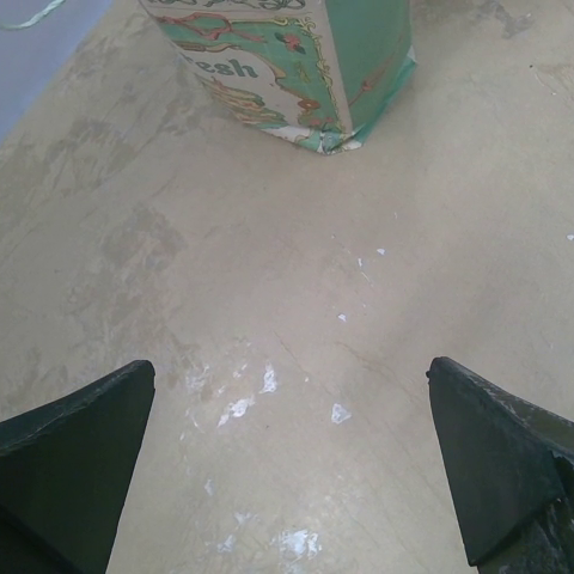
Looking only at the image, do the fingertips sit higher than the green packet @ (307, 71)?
No.
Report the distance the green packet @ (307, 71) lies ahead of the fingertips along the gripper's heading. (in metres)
0.271 m or so.
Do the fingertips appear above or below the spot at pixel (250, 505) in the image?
The fingertips appear above the spot at pixel (250, 505) in the image.
